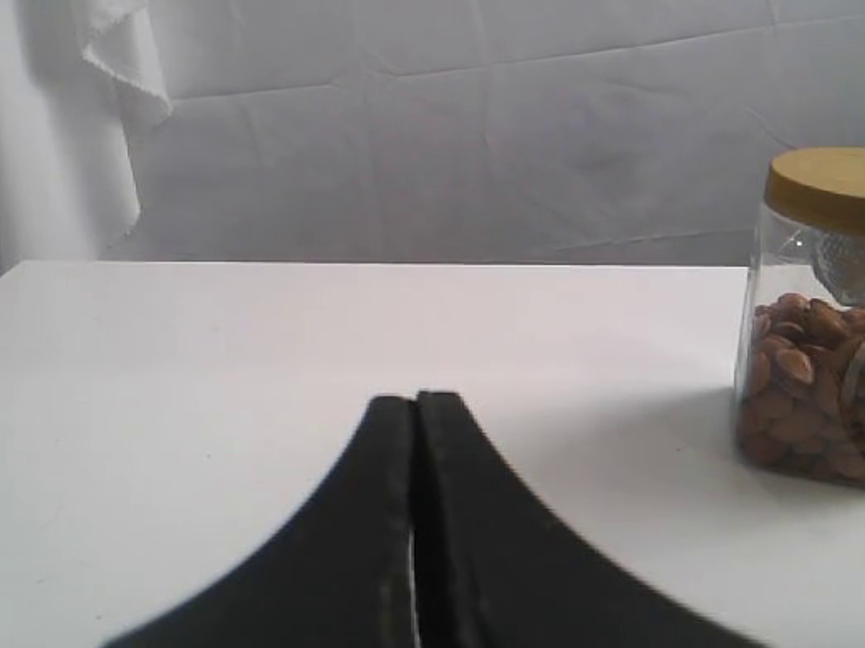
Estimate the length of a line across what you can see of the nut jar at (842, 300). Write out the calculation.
Physical size ≈ 16.4 cm
Edge pixels: (831, 481), (853, 149)
Size in pixels = √((853 − 831)² + (481 − 149)²) = 333 px
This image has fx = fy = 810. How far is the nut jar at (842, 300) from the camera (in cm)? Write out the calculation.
Distance = focal length × physical size ÷ size in pixels = 810 × 16.4 ÷ 333 = 39.9 cm
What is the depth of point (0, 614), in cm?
36.3
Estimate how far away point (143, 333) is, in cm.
58.7
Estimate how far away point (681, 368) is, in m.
0.514
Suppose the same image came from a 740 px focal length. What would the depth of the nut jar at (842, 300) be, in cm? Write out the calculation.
Distance = focal length × physical size ÷ size in pixels = 740 × 16.4 ÷ 333 = 36.4 cm
